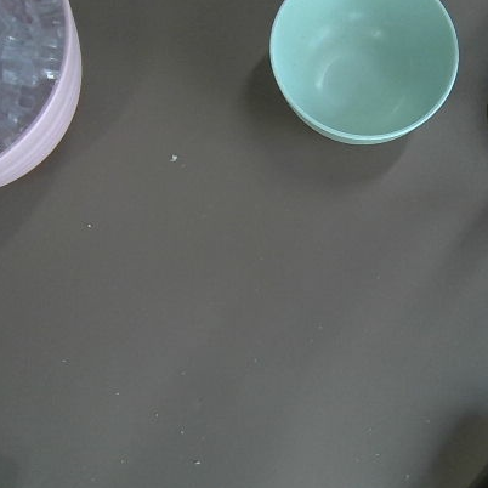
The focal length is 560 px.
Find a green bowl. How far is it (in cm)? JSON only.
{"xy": [364, 47], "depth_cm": 44.5}
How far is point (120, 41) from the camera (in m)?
0.448
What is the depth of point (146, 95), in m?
0.442
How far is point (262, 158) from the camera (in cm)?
43.9
